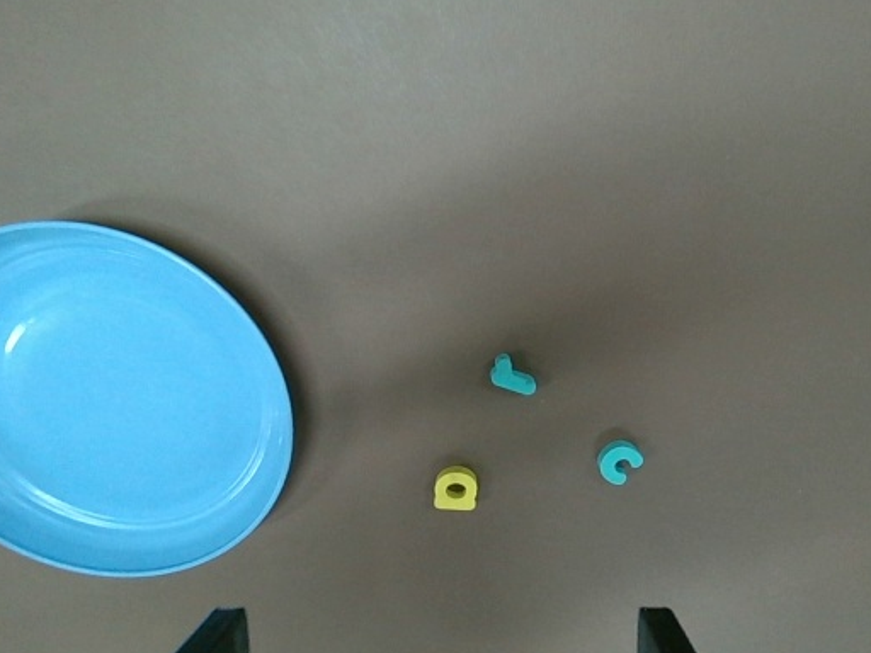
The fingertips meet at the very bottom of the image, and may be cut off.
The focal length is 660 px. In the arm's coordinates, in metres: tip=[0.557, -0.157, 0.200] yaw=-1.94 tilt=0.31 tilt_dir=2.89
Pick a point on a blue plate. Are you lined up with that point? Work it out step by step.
Blue plate: at (116, 412)
Spot straight below the gripper: (451, 340)
Gap right in the image ≈ -0.183 m
Gap up in the image ≈ -0.032 m
Image right, in the arm's axes = (cos(yaw), sin(yaw)) = (cos(-1.94), sin(-1.94)) = (-0.361, -0.933)
Image up, in the arm's axes = (-sin(yaw), cos(yaw)) = (0.933, -0.361)
Move = gap right · image right + gap up · image up = -0.183 · (-0.361, -0.933) + (-0.032) · (0.933, -0.361) = (0.036, 0.182) m
Target = tip + move = (0.557, -0.157) + (0.036, 0.182) = (0.593, 0.025) m
Distance to move = √(0.036² + 0.182²) = 0.186 m
Lined up (within 0.02 m)? 0.186 ≥ 0.02, so no
